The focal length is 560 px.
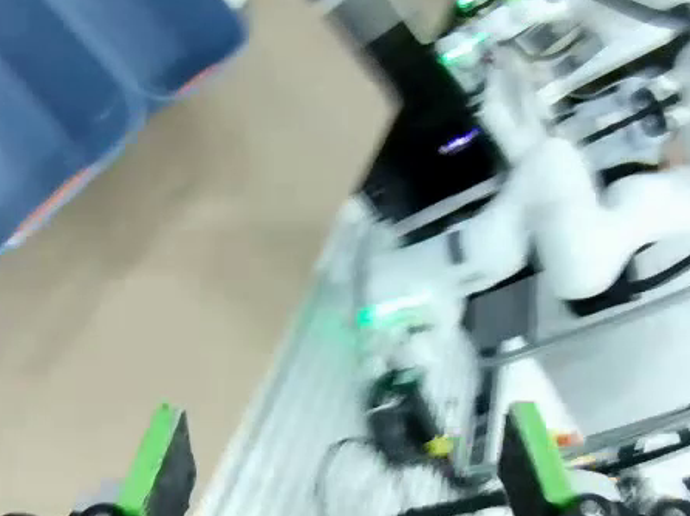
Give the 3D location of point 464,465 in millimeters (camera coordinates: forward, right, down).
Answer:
(981, 225, 386)

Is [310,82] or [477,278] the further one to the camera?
[477,278]

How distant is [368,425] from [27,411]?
1.870ft

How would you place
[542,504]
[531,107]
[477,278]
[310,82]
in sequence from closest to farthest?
[542,504] → [310,82] → [477,278] → [531,107]

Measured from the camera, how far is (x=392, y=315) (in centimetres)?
90.2

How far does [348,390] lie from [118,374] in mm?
463

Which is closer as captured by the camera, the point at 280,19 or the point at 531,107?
the point at 280,19

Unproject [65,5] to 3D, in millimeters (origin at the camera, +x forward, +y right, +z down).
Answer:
(463, -271, -249)

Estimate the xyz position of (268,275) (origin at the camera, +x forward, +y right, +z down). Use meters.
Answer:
(0.562, -0.077, 0.018)

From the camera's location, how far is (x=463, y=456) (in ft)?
3.241

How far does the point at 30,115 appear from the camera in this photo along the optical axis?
1.309 feet

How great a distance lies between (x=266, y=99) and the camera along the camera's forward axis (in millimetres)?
666

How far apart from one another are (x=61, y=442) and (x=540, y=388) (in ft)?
3.842

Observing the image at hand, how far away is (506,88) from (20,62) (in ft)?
6.360

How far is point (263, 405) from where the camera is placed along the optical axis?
0.678 m

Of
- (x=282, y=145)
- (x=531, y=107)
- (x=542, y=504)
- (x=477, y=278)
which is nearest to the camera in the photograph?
(x=542, y=504)

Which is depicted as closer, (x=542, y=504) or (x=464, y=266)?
(x=542, y=504)

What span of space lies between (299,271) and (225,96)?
21.6 cm

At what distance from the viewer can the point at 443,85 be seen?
5.558ft

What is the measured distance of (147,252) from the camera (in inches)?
18.02

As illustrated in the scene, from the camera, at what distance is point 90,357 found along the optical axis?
0.381 m

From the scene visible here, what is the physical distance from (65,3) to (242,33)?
181 millimetres

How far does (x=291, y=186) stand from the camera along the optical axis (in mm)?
642
